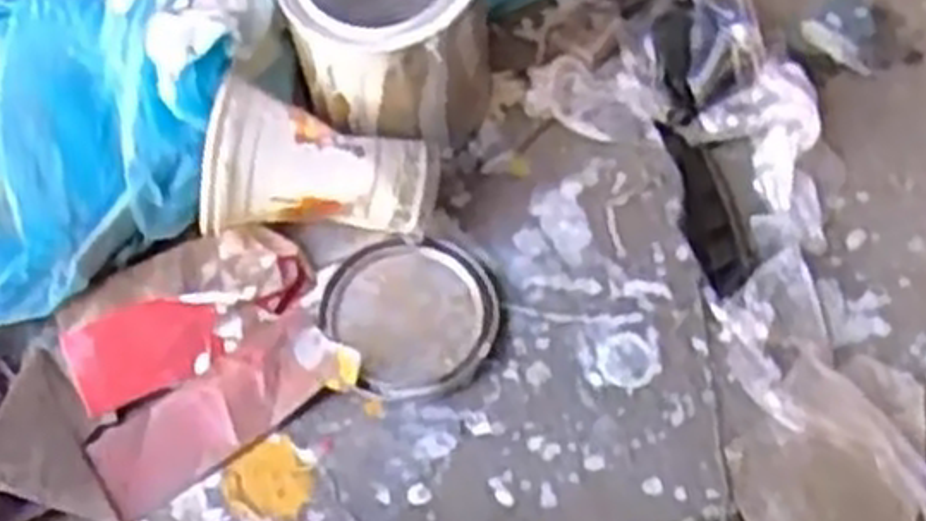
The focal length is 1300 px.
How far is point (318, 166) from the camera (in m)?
0.681
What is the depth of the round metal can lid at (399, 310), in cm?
72.1
